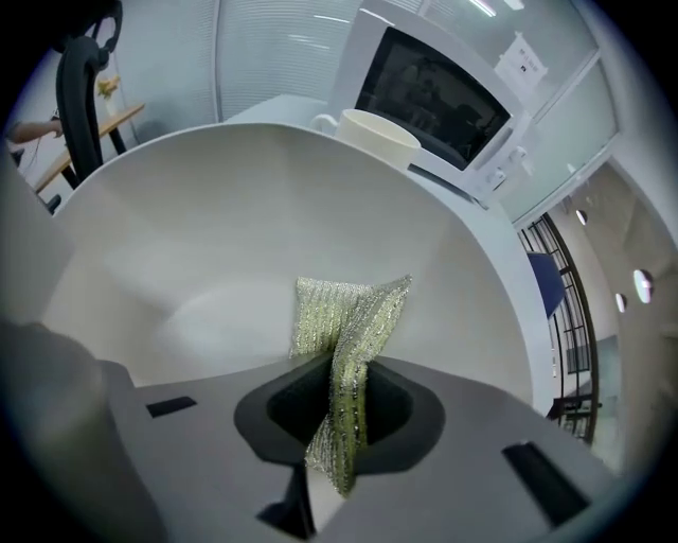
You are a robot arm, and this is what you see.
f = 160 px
pixel x=457, y=159 observed depth ... 25.4 centimetres.
pixel x=433, y=181 depth ... 30.7 centimetres.
farther from lens, pixel x=452, y=142 or pixel x=389, y=158 ... Pixel x=452, y=142.
